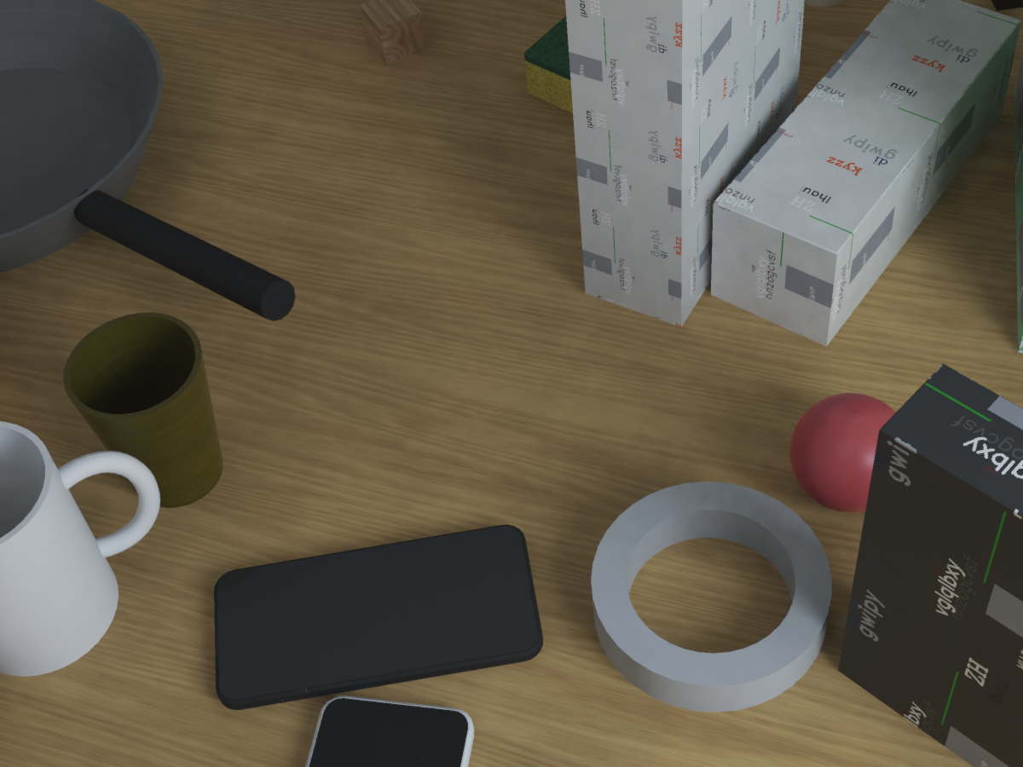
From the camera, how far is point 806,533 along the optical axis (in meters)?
0.691

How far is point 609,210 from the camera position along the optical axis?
2.522 feet

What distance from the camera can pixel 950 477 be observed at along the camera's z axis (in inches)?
20.56

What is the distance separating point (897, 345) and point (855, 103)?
13.2 centimetres

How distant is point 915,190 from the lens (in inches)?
31.67

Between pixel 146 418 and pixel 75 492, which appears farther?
pixel 75 492

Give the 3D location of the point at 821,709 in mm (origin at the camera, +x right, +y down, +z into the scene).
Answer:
(136, 144, 661)

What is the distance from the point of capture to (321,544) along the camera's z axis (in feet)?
2.426

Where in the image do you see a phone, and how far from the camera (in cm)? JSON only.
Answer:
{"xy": [374, 617], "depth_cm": 70.1}

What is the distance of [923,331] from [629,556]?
0.721 feet

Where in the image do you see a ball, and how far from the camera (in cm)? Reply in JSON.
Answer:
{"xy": [838, 449], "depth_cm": 68.7}

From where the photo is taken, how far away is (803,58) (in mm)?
941

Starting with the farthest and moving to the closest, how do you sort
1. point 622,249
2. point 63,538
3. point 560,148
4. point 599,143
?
point 560,148 > point 622,249 > point 599,143 > point 63,538

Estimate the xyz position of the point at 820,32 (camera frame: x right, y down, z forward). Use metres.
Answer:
(0.197, -0.223, 0.955)

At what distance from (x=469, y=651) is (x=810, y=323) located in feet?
0.833

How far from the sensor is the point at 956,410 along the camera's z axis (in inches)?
21.13

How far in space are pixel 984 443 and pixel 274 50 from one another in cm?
61.5

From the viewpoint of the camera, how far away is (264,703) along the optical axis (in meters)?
0.682

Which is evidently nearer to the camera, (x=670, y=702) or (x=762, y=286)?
(x=670, y=702)
